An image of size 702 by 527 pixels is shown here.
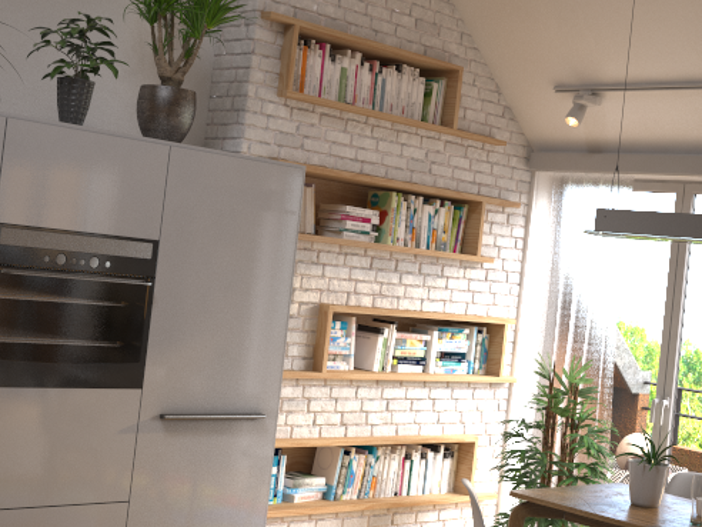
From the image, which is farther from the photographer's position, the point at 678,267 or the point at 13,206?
the point at 678,267

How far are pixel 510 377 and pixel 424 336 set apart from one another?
71cm

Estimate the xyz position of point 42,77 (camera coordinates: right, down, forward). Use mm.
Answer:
(-1364, -819, 5517)

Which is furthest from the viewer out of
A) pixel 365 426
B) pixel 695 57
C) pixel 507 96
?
pixel 507 96

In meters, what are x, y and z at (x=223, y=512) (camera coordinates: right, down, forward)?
(-0.55, 1.06, 5.43)

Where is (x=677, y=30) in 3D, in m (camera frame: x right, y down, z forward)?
(1.60, -1.14, 6.20)

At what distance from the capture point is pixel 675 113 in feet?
21.8

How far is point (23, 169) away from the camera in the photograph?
4.61 m

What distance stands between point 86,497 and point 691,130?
369 centimetres

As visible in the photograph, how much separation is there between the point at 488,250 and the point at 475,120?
0.76 metres

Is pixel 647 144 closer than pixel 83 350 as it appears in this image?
No

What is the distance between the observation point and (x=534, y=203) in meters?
7.56

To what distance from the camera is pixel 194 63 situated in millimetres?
6095

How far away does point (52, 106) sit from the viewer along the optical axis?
5563 millimetres

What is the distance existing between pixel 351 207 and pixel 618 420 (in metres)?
2.08

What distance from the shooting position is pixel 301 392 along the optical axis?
638cm

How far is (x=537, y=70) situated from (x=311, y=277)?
1.79 metres

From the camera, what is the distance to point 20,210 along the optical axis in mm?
4624

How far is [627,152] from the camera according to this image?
710cm

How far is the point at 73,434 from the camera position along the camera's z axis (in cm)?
486

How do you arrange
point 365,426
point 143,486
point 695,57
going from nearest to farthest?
point 143,486
point 695,57
point 365,426

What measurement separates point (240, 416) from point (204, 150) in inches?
45.0

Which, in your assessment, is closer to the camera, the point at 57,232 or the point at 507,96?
the point at 57,232
